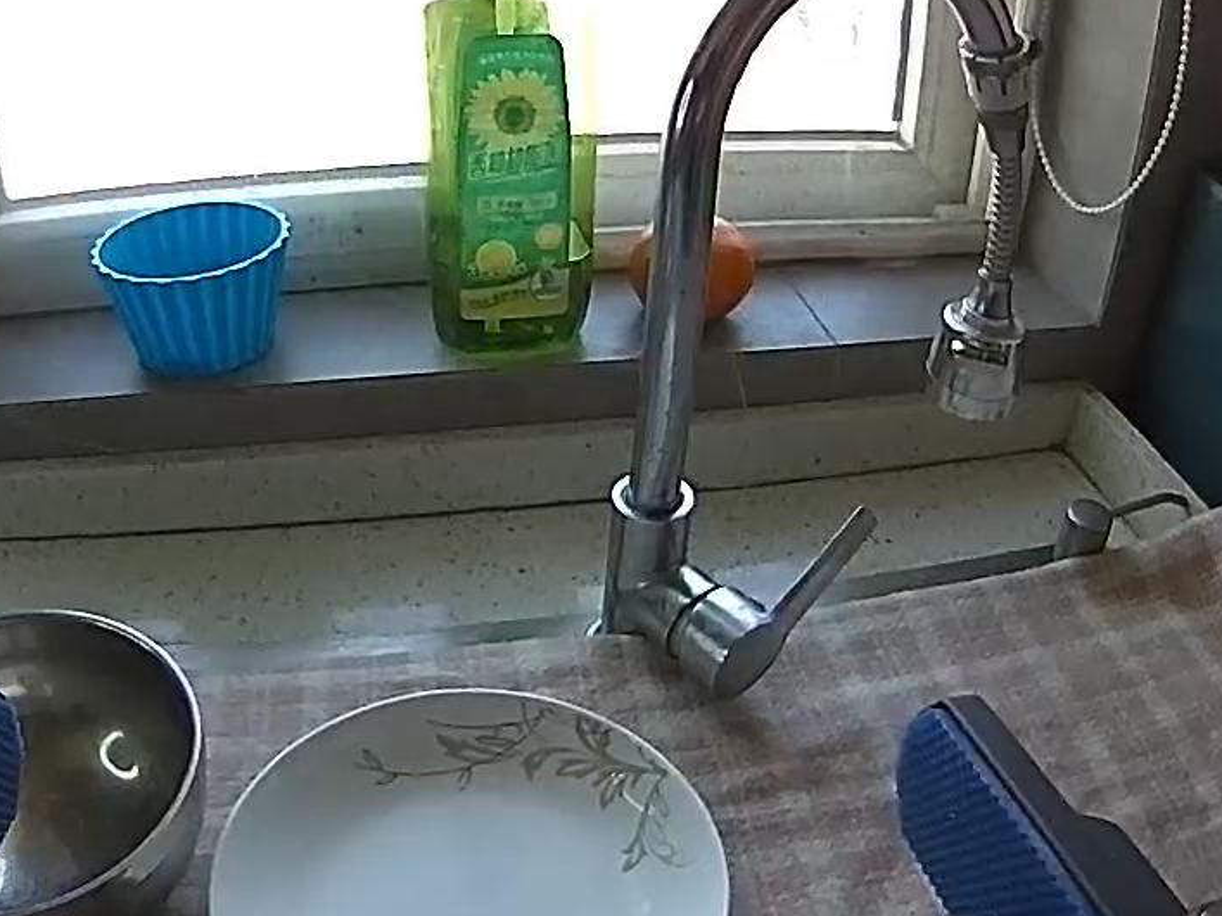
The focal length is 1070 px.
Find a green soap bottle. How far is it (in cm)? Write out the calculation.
Location: (510, 147)
Edge pixels: (426, 90), (592, 88)
Span in pixels = √((592 − 426)² + (90 − 88)²) = 166 px
Actual span ≈ 8.5 cm
Depth = focal length × actual span / span in pixels = 1070 × 8.5 / 166 = 54.8 cm
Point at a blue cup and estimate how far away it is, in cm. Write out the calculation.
Location: (194, 286)
Edge pixels: (102, 288), (280, 288)
Span in pixels = 280 − 102 = 178 px
Actual span ≈ 9.7 cm
Depth = focal length × actual span / span in pixels = 1070 × 9.7 / 178 = 58.3 cm
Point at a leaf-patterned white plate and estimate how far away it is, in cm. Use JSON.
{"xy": [470, 899], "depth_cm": 36.5}
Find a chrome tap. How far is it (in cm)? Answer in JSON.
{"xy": [676, 301], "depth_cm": 39.9}
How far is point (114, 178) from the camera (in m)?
0.66
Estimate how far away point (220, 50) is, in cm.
63.0
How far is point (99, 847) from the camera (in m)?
0.35
